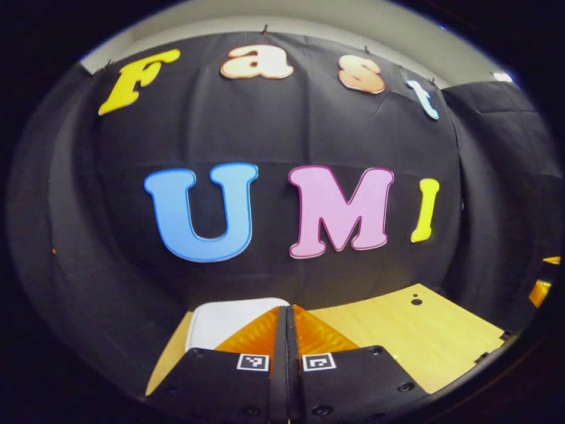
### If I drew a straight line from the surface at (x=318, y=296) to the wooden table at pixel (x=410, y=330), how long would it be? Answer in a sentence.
It comes to 415 millimetres.

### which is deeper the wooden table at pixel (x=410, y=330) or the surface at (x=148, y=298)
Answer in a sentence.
The surface at (x=148, y=298) is deeper.

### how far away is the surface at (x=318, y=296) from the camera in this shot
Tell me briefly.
Depth: 641 millimetres.

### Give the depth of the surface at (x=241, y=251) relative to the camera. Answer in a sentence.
It's 545 millimetres away.

